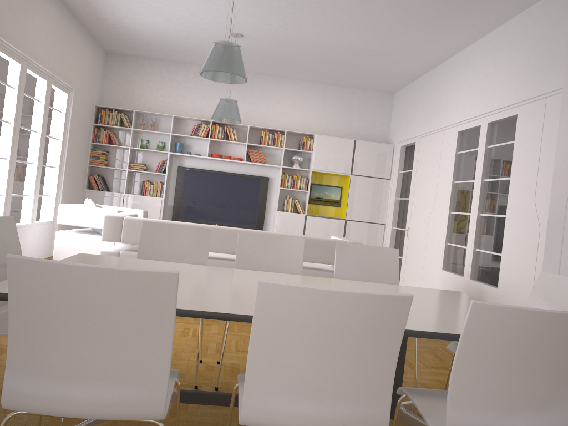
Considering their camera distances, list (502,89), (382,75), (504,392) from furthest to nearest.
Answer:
(382,75) > (502,89) > (504,392)

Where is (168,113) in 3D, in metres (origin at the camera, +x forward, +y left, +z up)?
(8.97, 2.11, 1.62)

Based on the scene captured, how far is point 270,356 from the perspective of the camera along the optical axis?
1.50 metres

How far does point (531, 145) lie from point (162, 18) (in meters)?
4.95

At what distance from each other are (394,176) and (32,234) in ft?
19.2

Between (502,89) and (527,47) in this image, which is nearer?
(527,47)

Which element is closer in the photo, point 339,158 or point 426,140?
point 426,140

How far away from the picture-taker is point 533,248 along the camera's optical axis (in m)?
4.62

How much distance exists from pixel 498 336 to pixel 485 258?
4.32 meters

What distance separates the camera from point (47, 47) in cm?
622

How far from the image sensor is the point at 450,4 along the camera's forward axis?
209 inches

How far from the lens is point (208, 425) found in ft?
8.15

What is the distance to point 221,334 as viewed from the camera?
13.6ft

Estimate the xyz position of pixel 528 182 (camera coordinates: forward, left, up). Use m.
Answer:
(4.82, -2.40, 0.20)

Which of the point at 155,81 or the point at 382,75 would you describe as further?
the point at 155,81

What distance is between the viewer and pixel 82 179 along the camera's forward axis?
27.1 feet

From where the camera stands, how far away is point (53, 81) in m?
6.52

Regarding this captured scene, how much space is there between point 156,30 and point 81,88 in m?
1.53

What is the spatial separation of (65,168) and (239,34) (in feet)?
10.8

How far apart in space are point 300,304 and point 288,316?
6 cm

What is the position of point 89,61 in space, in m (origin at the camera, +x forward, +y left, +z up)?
(7.90, 3.13, 2.26)

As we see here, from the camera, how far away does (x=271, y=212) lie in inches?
358

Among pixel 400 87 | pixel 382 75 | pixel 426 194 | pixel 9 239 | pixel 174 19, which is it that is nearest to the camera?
pixel 9 239
